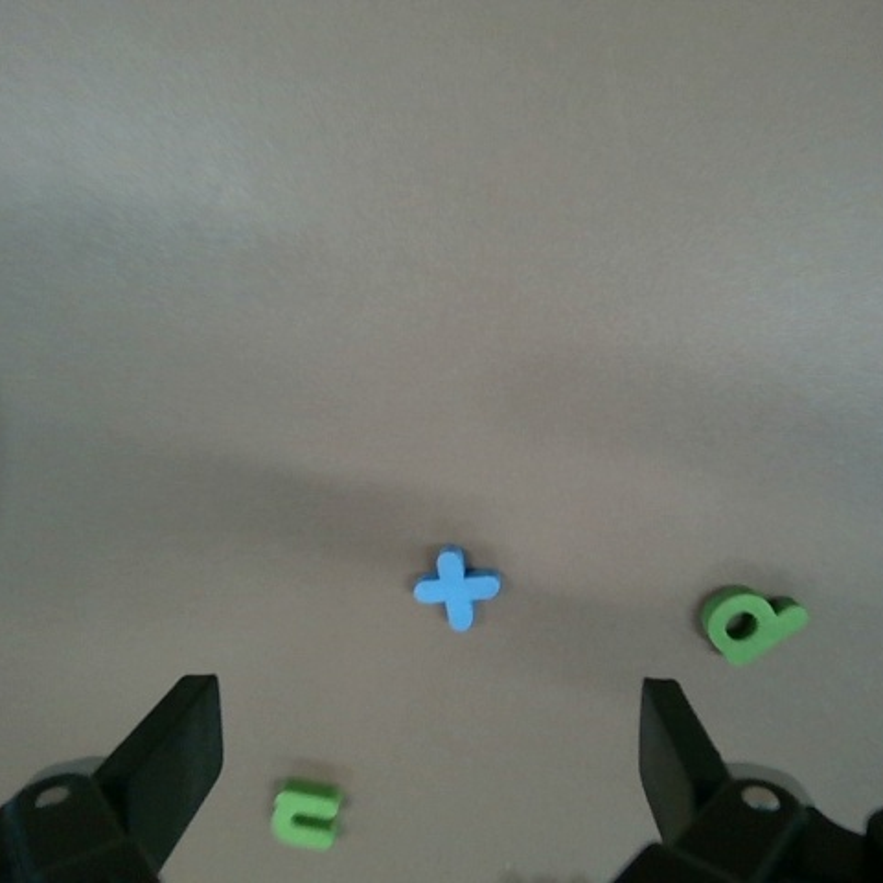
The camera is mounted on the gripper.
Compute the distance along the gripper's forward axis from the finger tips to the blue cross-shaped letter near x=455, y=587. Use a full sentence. Depth-wise, along the approach, the blue cross-shaped letter near x=455, y=587 lies in front of the fingers by 0.090 m.
